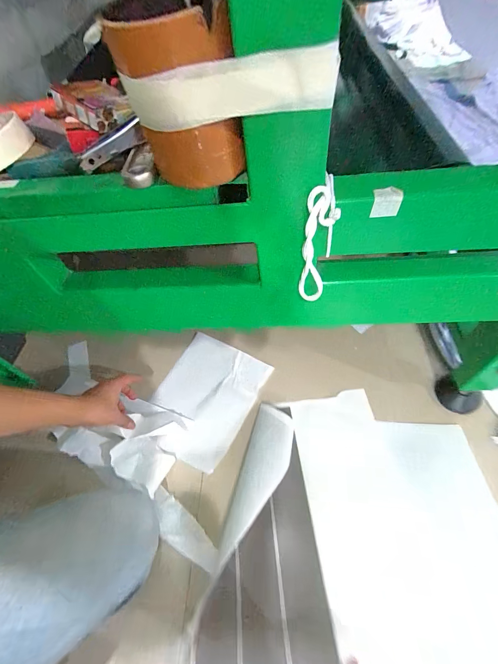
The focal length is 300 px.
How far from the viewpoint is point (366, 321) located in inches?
14.44

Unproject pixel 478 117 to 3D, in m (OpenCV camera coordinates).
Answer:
(0.897, -0.838, 1.158)

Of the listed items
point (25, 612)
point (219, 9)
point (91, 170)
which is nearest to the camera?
point (219, 9)

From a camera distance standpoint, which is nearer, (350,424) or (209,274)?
(209,274)

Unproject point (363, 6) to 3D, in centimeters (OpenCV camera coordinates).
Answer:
(62.2, -176.4, 161.0)

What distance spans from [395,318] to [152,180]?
0.997ft

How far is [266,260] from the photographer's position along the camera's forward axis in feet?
0.957

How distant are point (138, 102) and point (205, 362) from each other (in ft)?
1.744

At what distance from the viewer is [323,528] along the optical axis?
0.447 m

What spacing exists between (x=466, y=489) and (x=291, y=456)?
0.857 feet

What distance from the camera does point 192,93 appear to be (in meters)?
0.177

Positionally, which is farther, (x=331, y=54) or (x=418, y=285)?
(x=418, y=285)

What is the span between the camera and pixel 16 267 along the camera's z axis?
320 millimetres

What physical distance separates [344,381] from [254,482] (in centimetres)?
29.3

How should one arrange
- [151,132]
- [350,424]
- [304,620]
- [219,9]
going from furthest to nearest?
[350,424] > [304,620] > [151,132] > [219,9]

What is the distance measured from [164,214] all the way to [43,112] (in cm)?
24.9

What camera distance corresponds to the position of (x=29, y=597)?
0.310 m

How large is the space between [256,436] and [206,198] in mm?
424

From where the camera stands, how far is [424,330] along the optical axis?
24.76 inches

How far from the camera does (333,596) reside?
381mm

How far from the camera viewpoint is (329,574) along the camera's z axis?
1.318 feet

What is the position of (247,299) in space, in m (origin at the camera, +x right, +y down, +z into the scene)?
(-0.001, -0.038, 0.350)
